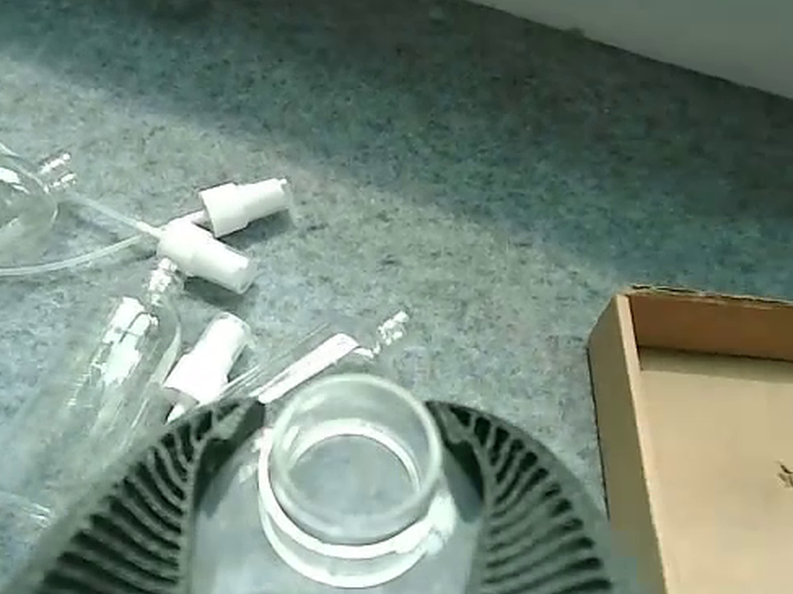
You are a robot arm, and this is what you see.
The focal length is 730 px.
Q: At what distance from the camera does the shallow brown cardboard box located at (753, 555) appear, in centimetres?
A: 29.6 centimetres or so.
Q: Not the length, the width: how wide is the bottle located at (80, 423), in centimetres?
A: About 4.5 centimetres.
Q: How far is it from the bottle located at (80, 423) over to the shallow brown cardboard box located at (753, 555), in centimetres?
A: It's about 27.7 centimetres.
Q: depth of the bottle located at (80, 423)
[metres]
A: The camera is 0.299 metres from the bottle located at (80, 423).
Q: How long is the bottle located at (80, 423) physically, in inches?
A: Probably 4.3 inches.
